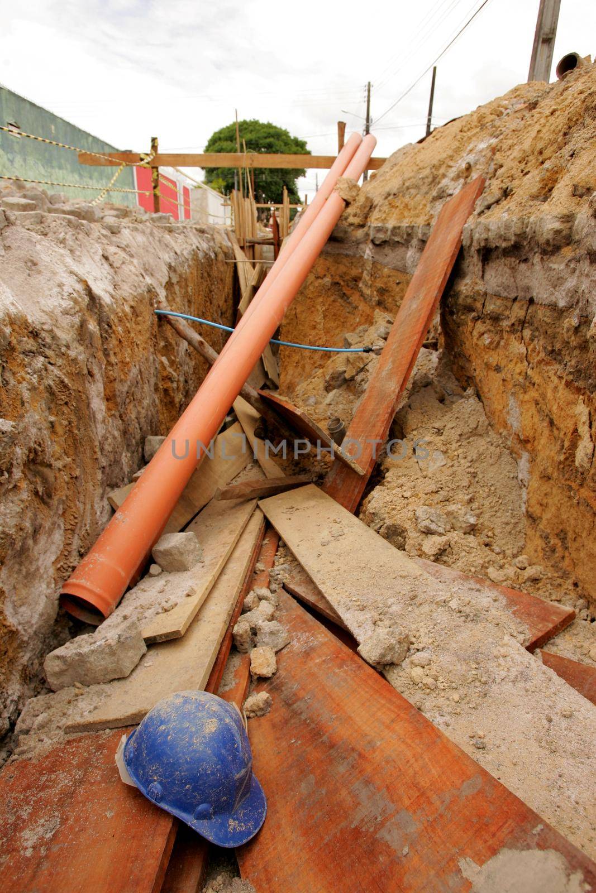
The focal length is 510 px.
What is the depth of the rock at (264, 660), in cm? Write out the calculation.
Edges: (263, 646), (263, 678)
Actual size ≈ 15.9 cm
Apparent size = 678 − 646 = 32 px
Distance = focal length × actual size ÷ apparent size = 510 × 15.9 ÷ 32 = 253.4 cm
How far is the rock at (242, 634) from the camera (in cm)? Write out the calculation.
Edges: (240, 616), (244, 653)
Actual size ≈ 19.1 cm
Apparent size = √((244 − 240)² + (653 − 616)²) = 37 px
Distance = focal length × actual size ÷ apparent size = 510 × 19.1 ÷ 37 = 263.3 cm
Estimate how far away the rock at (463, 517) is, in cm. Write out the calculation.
Edges: (447, 518), (477, 518)
Actual size ≈ 19.6 cm
Apparent size = 477 − 447 = 30 px
Distance = focal length × actual size ÷ apparent size = 510 × 19.6 ÷ 30 = 333.2 cm
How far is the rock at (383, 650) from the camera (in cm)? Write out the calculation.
Edges: (357, 648), (409, 647)
Actual size ≈ 23.4 cm
Apparent size = √((409 − 357)² + (648 − 647)²) = 52 px
Distance = focal length × actual size ÷ apparent size = 510 × 23.4 ÷ 52 = 229.5 cm
